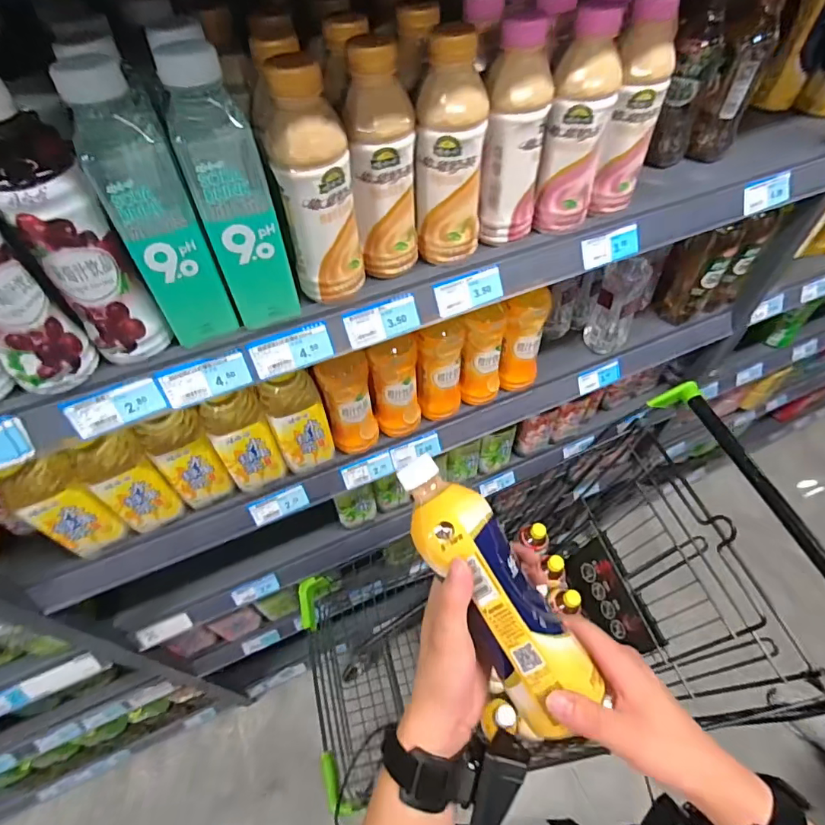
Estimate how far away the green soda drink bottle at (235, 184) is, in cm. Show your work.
Opposite edges: (179, 40), (273, 323)
Real size: about 24.4 cm
Apparent size = sqrt((273 - 179)^2 + (323 - 40)^2) = 298 px
Focal length: about 480 px
Distance = focal length * real size / apparent size = 480 * 24.4 / 298 = 39.3 cm
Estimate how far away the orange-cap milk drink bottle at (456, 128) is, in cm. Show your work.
Opposite edges: (451, 24), (451, 262)
Real size: about 22.0 cm
Apparent size = 262 - 24 = 238 px
Distance = focal length * real size / apparent size = 480 * 22.0 / 238 = 44.4 cm
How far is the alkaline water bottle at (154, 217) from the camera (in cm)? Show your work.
Opposite edges: (86, 54), (200, 344)
Real size: about 24.5 cm
Apparent size = sqrt((200 - 86)^2 + (344 - 54)^2) = 312 px
Distance = focal length * real size / apparent size = 480 * 24.5 / 312 = 37.7 cm
